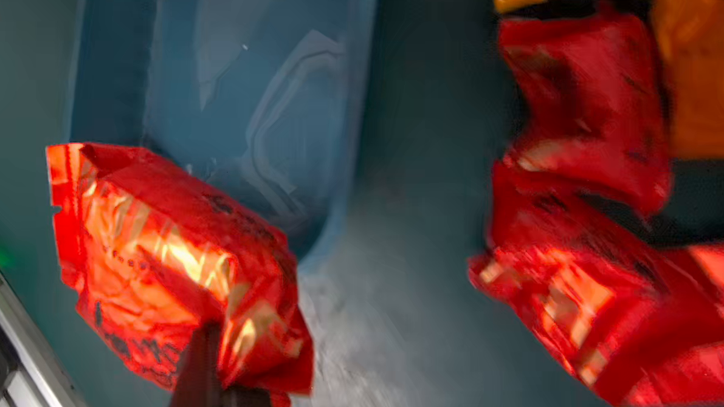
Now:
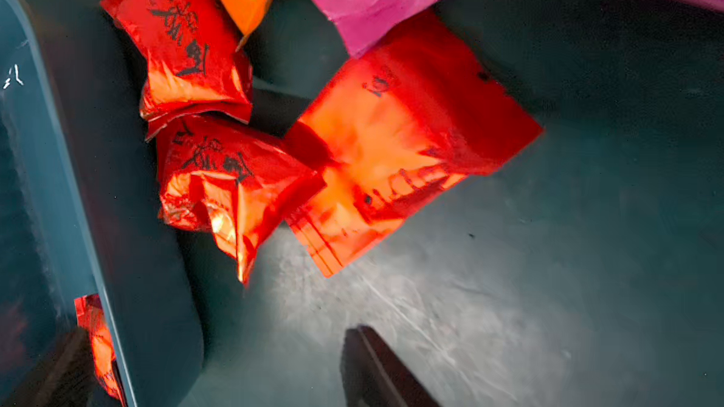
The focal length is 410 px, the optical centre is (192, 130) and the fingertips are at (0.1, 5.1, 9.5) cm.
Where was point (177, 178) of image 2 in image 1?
[543, 248]
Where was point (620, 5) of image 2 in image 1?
out of view
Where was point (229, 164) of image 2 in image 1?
[639, 270]
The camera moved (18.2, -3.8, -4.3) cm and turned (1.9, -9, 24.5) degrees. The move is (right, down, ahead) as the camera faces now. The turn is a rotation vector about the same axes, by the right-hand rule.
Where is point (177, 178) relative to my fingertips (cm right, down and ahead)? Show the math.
Match in image 1: (543, 248)
Lens distortion: small
Without the rotation = (543, 248) rotated by (-1.9, 9, -24.5) degrees = (699, 84)
Parallax in x = 699 - 177 = 522 px
Pixels from centre = 699 - 192 = 507 px
Depth = (focal length × move right - pixels from centre × move ahead) / parallax = (410 × 18.2 - 507 × (-4.3)) / 522 = (7462 - (-2180.1)) / 522 = 9642.1 / 522 = 18.5 cm
Right of the camera ≈ -0.7 cm
Down from the camera ≈ 2.0 cm
From the fingertips = (right, down, depth) - fingertips = (-0.7, 2.0, 18.5) - (0.1, 5.1, 9.5) = (-0.8, -3.1, 9.0) cm
Would the fingertips close on that exact spot? no
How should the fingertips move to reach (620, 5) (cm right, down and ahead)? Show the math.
Match in image 1: out of view, so can't triangulate
Depth ≈ 12.2 cm
Right of the camera ≈ 12.8 cm
Down from the camera ≈ -3.5 cm
From the fingertips = (right, down, depth) - fingertips = (12.8, -3.5, 12.2) - (0.1, 5.1, 9.5) = (12.7, -8.6, 2.7) cm
Would the fingertips close on that exact spot? no
